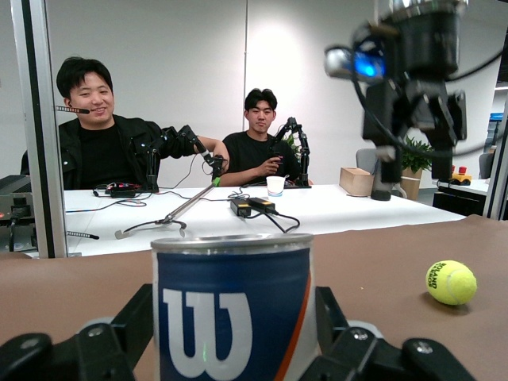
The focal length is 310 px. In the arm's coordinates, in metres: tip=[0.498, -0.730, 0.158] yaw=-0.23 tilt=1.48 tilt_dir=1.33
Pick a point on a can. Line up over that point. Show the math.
Can: at (235, 298)
Going straight down, the gripper lands: below the picture
Offset right in the picture ≈ 0.001 m
Offset up in the picture ≈ -0.042 m (measured parallel to the ground, though from here the point appears above the landing spot)
Picture right, in the arm's axes = (cos(yaw), sin(yaw)) = (cos(-0.23), sin(-0.23)) = (0.974, -0.228)
Picture up, in the arm's axes = (-sin(yaw), cos(yaw)) = (0.228, 0.974)
Move = offset right · picture right + offset up · picture up = 0.001 · (0.974, -0.228) + (-0.042) · (0.228, 0.974) = (-0.009, -0.041) m
New position = tip + move = (0.498, -0.730) + (-0.009, -0.041) = (0.489, -0.771) m
Distance to move = √((-0.009)² + (-0.041)²) = 0.042 m
Already lined up (within 0.02 m)? 0.042 ≥ 0.02, so no
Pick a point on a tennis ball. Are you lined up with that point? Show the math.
Tennis ball: at (450, 281)
Going straight down, the gripper lands: below the picture
Offset right in the picture ≈ 0.304 m
Offset up in the picture ≈ 0.271 m
Picture right, in the arm's axes = (cos(yaw), sin(yaw)) = (cos(-0.23), sin(-0.23)) = (0.974, -0.228)
Picture up, in the arm's axes = (-sin(yaw), cos(yaw)) = (0.228, 0.974)
Move = offset right · picture right + offset up · picture up = 0.304 · (0.974, -0.228) + 0.271 · (0.228, 0.974) = (0.358, 0.195) m
New position = tip + move = (0.498, -0.730) + (0.358, 0.195) = (0.856, -0.535) m
Distance to move = √(0.358² + 0.195²) = 0.408 m
Lined up (within 0.02 m)? 0.408 ≥ 0.02, so no
